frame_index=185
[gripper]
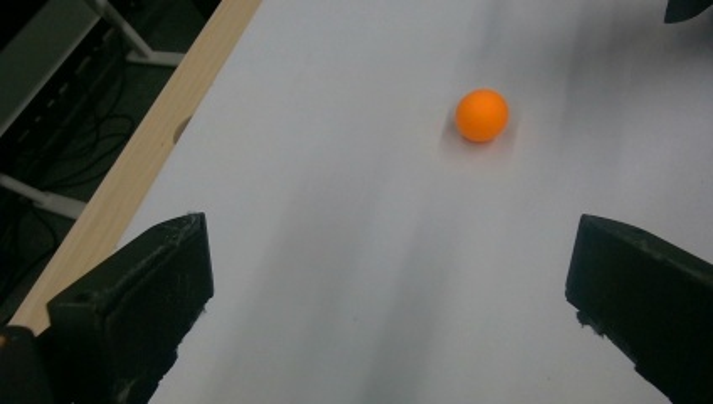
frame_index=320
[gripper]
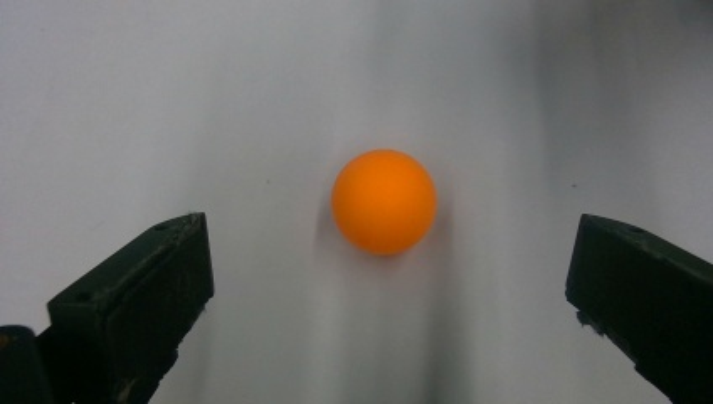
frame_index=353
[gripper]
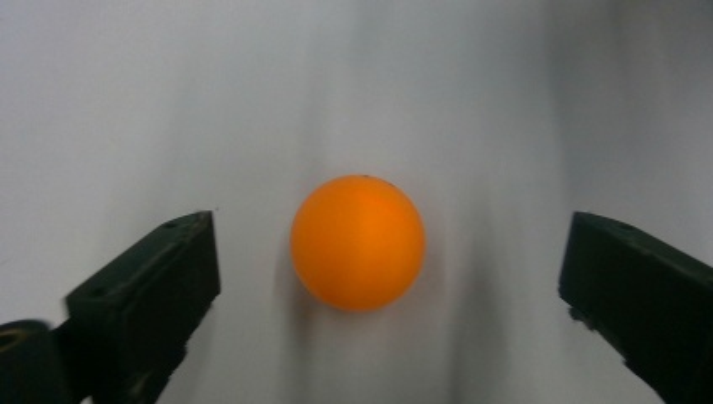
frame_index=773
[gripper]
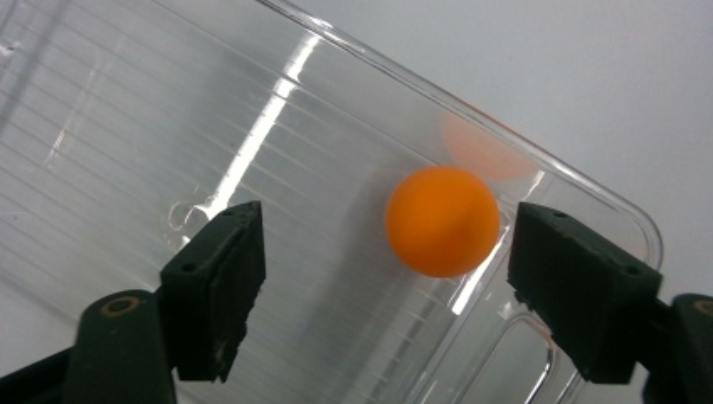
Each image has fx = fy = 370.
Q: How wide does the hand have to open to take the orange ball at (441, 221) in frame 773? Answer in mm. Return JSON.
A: {"result_mm": 40}
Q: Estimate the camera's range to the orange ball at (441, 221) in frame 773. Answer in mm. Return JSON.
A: {"result_mm": 125}
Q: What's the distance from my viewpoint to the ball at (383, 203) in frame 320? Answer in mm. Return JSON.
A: {"result_mm": 127}
